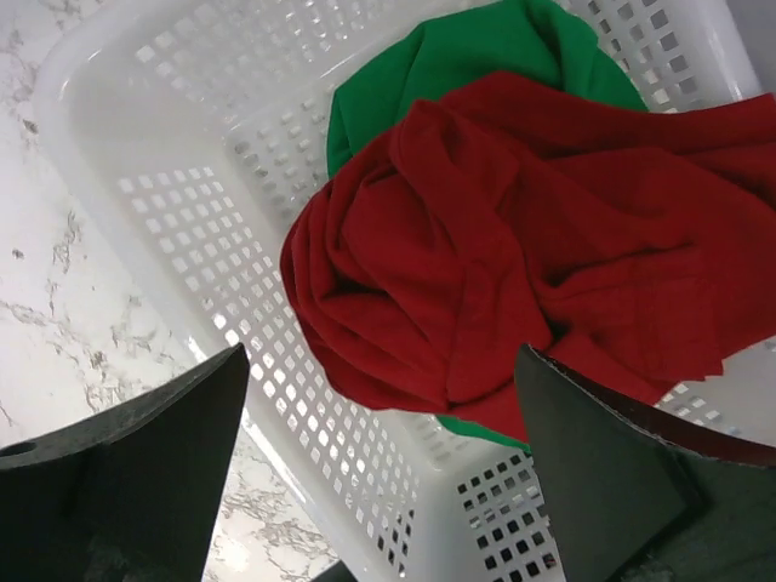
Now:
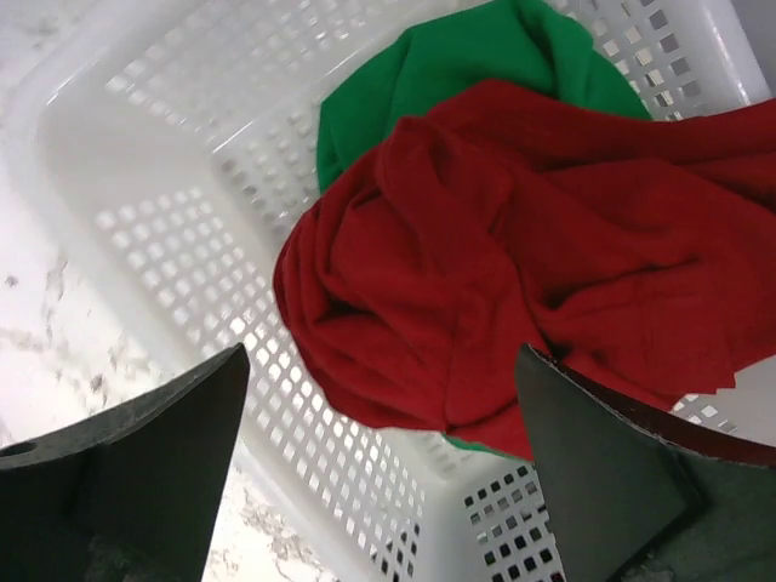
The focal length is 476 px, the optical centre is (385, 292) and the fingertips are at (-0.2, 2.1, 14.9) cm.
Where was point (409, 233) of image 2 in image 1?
[419, 210]
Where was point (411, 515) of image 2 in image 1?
[406, 499]
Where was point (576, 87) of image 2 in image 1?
[581, 81]
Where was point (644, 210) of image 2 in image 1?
[643, 195]
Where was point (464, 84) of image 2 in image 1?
[475, 75]
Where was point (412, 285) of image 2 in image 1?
[420, 261]
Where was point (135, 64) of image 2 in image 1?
[164, 36]
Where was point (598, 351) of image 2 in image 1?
[595, 332]
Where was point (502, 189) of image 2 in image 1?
[509, 172]
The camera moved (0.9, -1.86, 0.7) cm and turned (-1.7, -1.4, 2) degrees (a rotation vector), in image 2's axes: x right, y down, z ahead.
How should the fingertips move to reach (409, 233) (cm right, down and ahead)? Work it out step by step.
In image 1: (419, 210)
Lens distortion: small
Corrected for the turn = (419, 210) rotated by (1.7, 1.4, -2) degrees = (428, 194)
Disparity in y = 194 - 233 = -39 px
Pixels from centre = 194 - 292 = -98 px
Depth = (focal length · move down - pixels from centre · move ahead) / disparity = (476 · (-1.86) - (-98) · 0.7) / (-39) = (-885.36 - (-68.6)) / (-39) = -816.76 / (-39) = 20.9 cm
Right of the camera = (x - centre x) · depth / focal length = (409 - 385) · 20.9 / 476 = 1.1 cm
Down from the camera = (y - centre y) · depth / focal length = (233 - 292) · 20.9 / 476 = -2.6 cm
Offset = (right, down, depth) - fingertips = (1.1, -2.6, 20.9) - (-0.2, 2.1, 14.9) = (1.3, -4.7, 6.0) cm
Would closing now pinch that exact spot? no
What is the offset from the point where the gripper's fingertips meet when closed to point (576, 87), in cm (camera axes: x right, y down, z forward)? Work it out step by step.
In image 1: (581, 81)
Lens distortion: small
Corrected for the turn = (581, 81) rotated by (1.7, 1.4, -2) degrees = (590, 54)
Disparity in y = 54 - 87 = -33 px
Pixels from centre = 54 - 292 = -238 px
Depth = (focal length · move down - pixels from centre · move ahead) / disparity = (476 · (-1.86) - (-238) · 0.7) / (-33) = (-885.36 - (-166.6)) / (-33) = -718.76 / (-33) = 21.8 cm
Right of the camera ≈ 8.9 cm
Down from the camera ≈ -9.5 cm
Offset = (right, down, depth) - fingertips = (8.9, -9.5, 21.8) - (-0.2, 2.1, 14.9) = (9.1, -11.6, 6.9) cm
Would closing now pinch that exact spot? no
